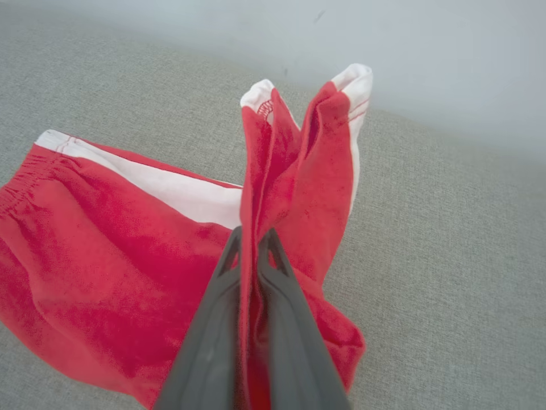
Looking at the spot at pixel (414,60) and the spot at pixel (385,170), what sits nearer the lens is the spot at pixel (385,170).
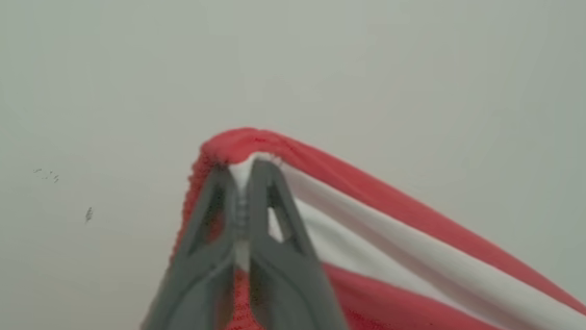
Looking at the spot at pixel (323,71) and the spot at pixel (53,252), what sits nearer the lens is the spot at pixel (53,252).
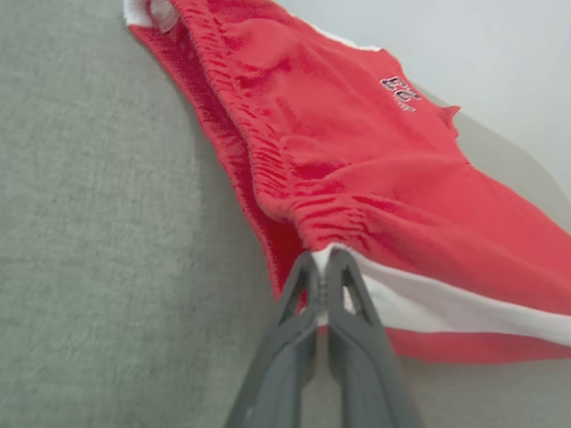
Looking at the spot at pixel (233,255) and the spot at pixel (385,42), what sits nearer the lens is the spot at pixel (233,255).
